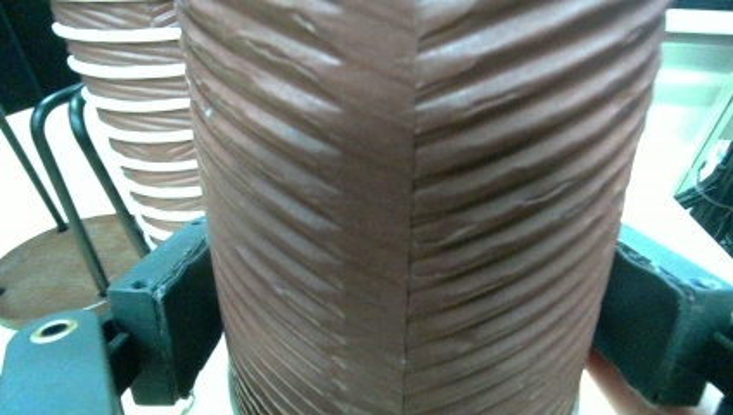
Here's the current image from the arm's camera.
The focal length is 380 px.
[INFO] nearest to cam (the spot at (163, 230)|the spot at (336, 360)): The spot at (336, 360)
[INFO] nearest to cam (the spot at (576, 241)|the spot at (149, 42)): The spot at (576, 241)
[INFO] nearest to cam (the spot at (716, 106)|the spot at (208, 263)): The spot at (208, 263)
